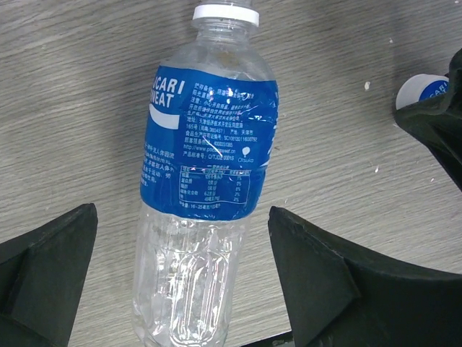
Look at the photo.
would the blue label at x=213, y=112 be more than 10 cm across
no
closer to camera: the blue label at x=213, y=112 or the small white bottle cap at x=424, y=87?
blue label
